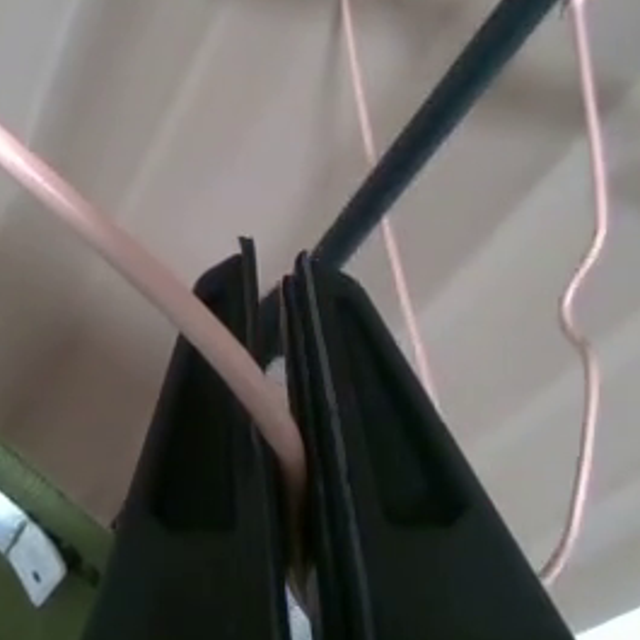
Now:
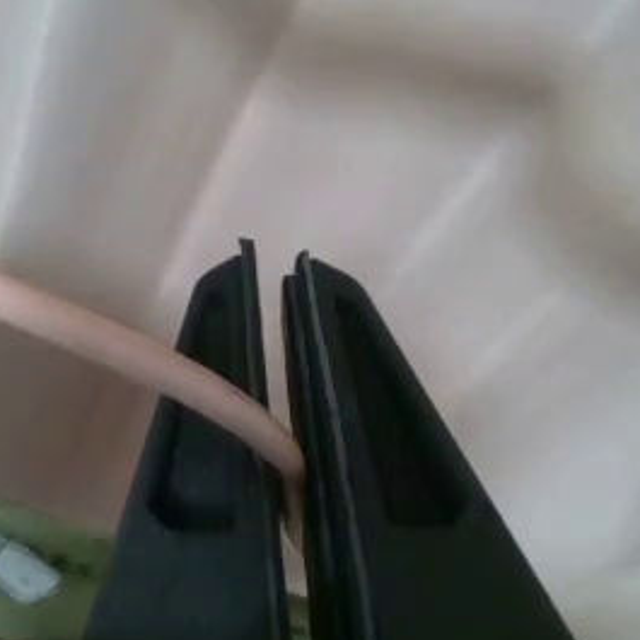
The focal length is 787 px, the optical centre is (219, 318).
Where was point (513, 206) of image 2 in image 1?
out of view
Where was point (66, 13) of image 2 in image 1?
out of view
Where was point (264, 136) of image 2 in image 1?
out of view
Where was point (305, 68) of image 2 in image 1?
out of view
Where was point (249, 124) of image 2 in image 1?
out of view
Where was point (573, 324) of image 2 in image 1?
out of view
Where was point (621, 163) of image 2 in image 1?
out of view
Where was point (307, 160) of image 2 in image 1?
out of view
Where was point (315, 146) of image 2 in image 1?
out of view
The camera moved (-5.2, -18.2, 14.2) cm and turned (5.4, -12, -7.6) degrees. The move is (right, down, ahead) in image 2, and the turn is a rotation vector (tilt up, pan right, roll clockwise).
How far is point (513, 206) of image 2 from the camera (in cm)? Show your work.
Match in image 1: out of view, so can't triangulate
Estimated depth ≈ 36.4 cm
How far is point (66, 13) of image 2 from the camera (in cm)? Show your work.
Match in image 1: out of view, so can't triangulate
Estimated depth ≈ 35.3 cm
